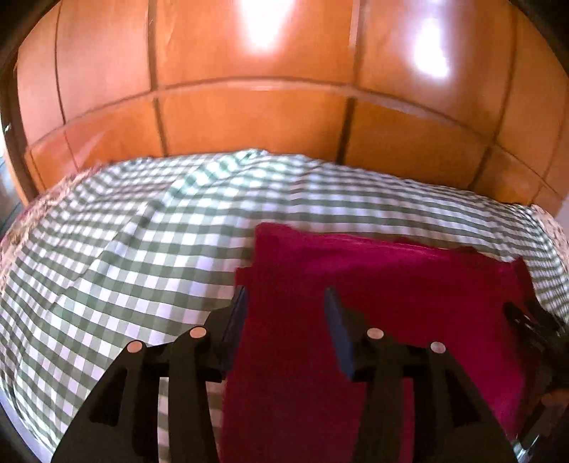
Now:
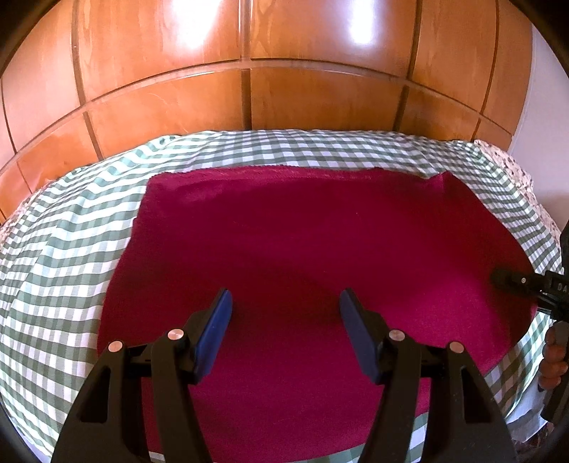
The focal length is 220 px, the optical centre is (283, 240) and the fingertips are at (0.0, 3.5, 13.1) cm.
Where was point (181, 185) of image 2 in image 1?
[305, 247]
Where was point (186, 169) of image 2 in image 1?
[290, 210]
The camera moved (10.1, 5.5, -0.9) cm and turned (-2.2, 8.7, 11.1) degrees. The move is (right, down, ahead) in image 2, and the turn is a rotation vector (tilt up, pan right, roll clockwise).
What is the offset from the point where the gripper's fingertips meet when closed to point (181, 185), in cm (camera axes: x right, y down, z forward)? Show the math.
In image 1: (305, 247)
Lens distortion: too large to triangulate
Depth ≈ 21.4 cm
Right of the camera ≈ -11.0 cm
Down from the camera ≈ -5.9 cm
Offset = (right, down, depth) - fingertips = (-11.0, -5.9, 21.4) - (0.0, 3.5, 13.1) = (-11.0, -9.4, 8.3) cm
If I closed now, would that point be between the fingertips? no
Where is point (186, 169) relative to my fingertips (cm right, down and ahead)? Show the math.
In image 1: (290, 210)
Lens distortion: too large to triangulate
Depth ≈ 29.1 cm
Right of the camera ≈ -14.3 cm
Down from the camera ≈ -10.5 cm
Offset = (right, down, depth) - fingertips = (-14.3, -10.5, 29.1) - (0.0, 3.5, 13.1) = (-14.3, -14.0, 16.0) cm
If I closed now, would that point be between the fingertips? no
